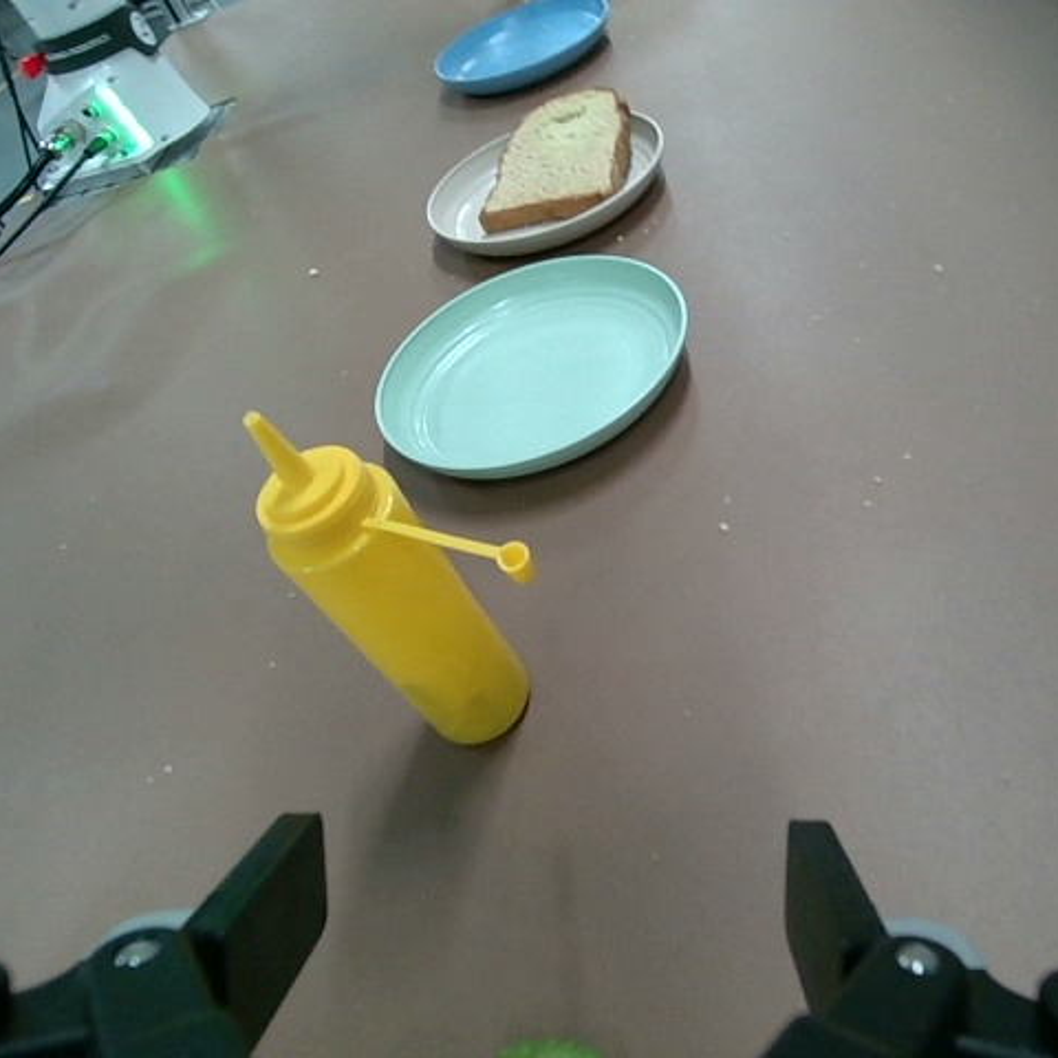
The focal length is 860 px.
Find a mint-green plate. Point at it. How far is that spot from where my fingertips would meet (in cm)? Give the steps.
Where the fingertips would meet: at (562, 843), depth ≈ 16.4 cm
Mint-green plate: at (536, 364), depth ≈ 54.1 cm
Ahead = object depth − fingertip depth = 54.1 − 16.4 = 37.7 cm
Right of the fingertips ≈ -4.1 cm
Down from the fingertips ≈ -16.6 cm
Distance = √(ahead² + right² + down²) = √(37.7² + (-4.1)² + (-16.6)²) = 41.4 cm
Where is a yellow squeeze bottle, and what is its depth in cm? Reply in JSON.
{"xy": [344, 534], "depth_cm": 26.4}
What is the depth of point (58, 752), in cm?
44.0
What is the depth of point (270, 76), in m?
1.18
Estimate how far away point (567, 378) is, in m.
0.52
